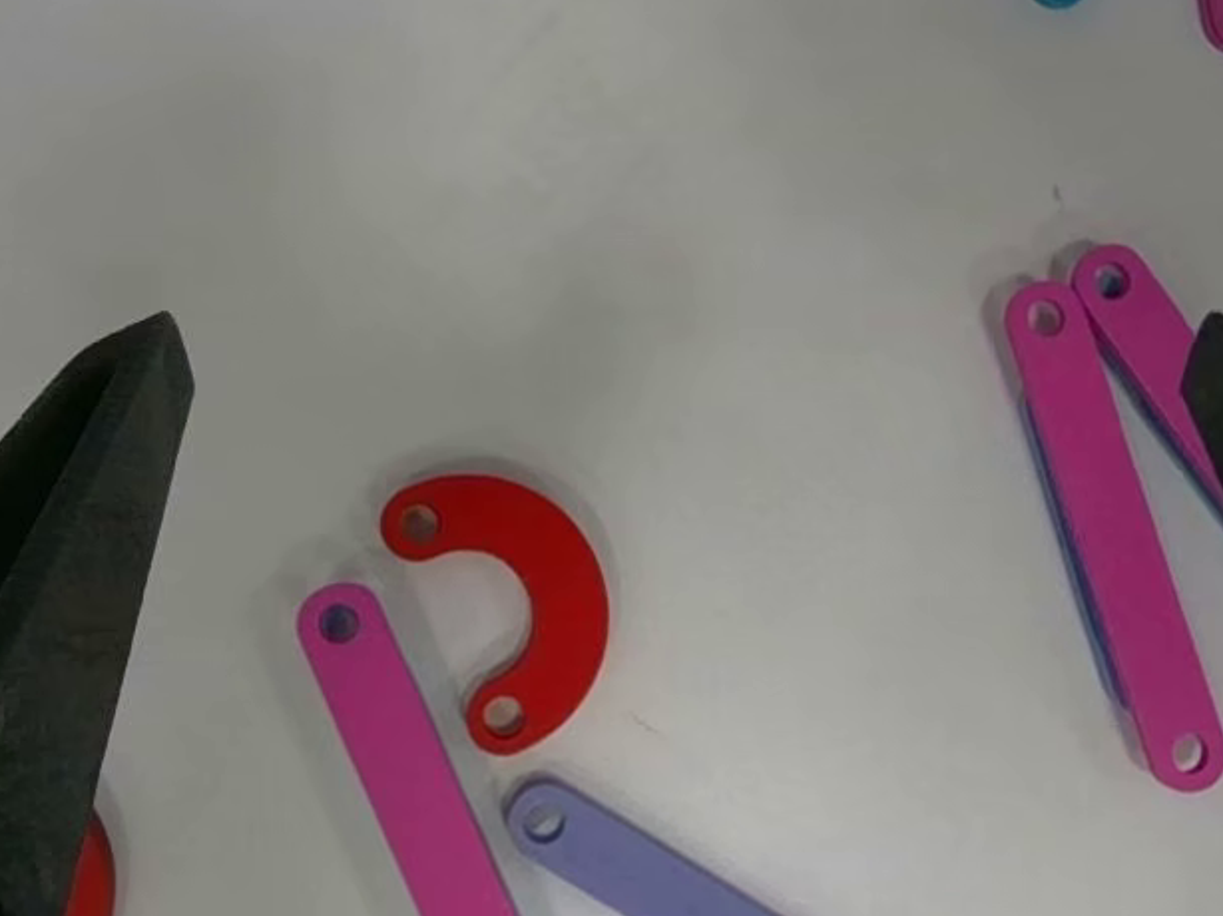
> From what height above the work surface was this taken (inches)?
12.5
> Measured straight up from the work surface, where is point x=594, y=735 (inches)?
0.0
